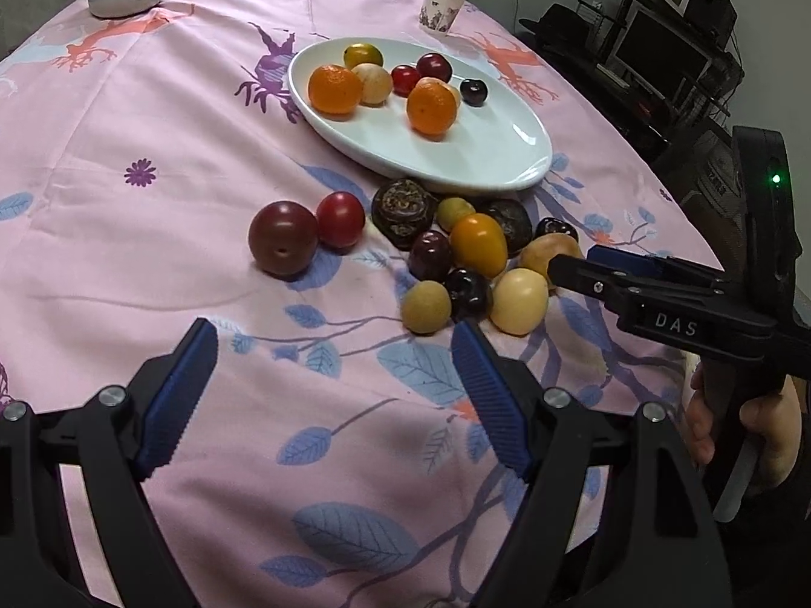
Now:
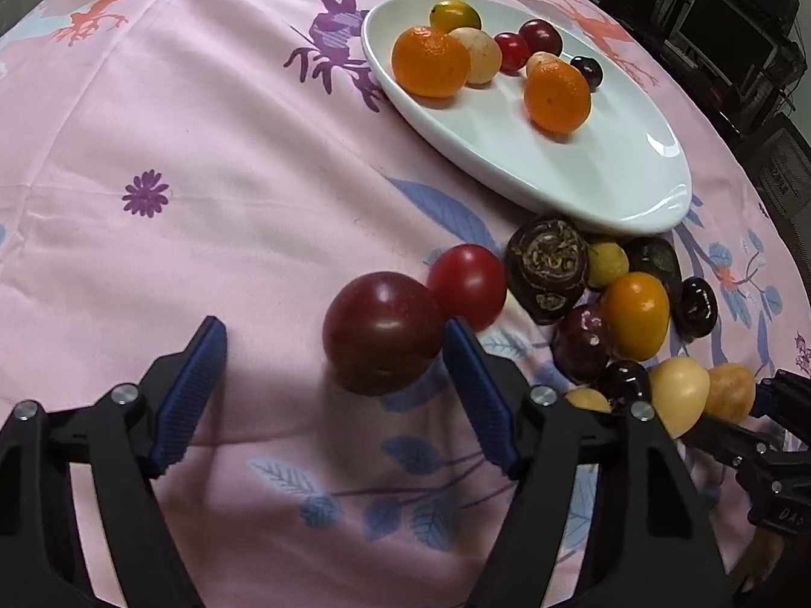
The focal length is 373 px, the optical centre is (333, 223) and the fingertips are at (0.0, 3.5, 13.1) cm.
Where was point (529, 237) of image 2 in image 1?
[385, 190]
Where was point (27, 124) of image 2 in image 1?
[44, 127]
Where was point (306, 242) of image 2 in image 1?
[243, 199]
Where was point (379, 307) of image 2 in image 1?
[280, 215]
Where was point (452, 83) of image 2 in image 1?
[346, 103]
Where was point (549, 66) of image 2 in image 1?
[422, 86]
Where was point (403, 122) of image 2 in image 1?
[312, 130]
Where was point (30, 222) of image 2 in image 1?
[54, 190]
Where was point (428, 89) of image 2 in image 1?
[330, 108]
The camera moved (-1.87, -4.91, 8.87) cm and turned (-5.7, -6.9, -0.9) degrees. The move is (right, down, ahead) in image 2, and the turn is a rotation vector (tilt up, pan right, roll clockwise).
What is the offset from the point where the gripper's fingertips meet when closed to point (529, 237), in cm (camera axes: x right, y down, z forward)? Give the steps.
Same point in image 1: (385, 190)
Lens distortion: too large to triangulate
Depth by eye: about 13.6 cm
Right of the camera: about 7.9 cm
Down from the camera: about 0.6 cm
From the fingertips = (right, down, depth) - fingertips = (7.9, 0.6, 13.6) - (0.0, 3.5, 13.1) = (7.9, -2.9, 0.5) cm
Between the fingers? no
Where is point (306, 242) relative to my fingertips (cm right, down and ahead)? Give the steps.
Same point in image 1: (243, 199)
Lens distortion: small
Corrected for the turn = (243, 199) rotated by (5.7, 6.9, 0.9) degrees = (289, 161)
Shift in y = 161 - 242 = -81 px
Pixels from centre = 161 - 223 = -62 px
Depth = (focal length * move down - pixels from centre * move ahead) / shift = (373 * (-4.91) - (-62) * 8.87) / (-81) = (-1831.43 - (-549.94)) / (-81) = -1281.49 / (-81) = 15.8 cm
Right of the camera = (x - centre x) * depth / focal length = (306 - 333) * 15.8 / 373 = -1.1 cm
Down from the camera = (y - centre y) * depth / focal length = (242 - 223) * 15.8 / 373 = 0.8 cm
From the fingertips = (right, down, depth) - fingertips = (-1.1, 0.8, 15.8) - (0.0, 3.5, 13.1) = (-1.1, -2.7, 2.7) cm
Between the fingers? no
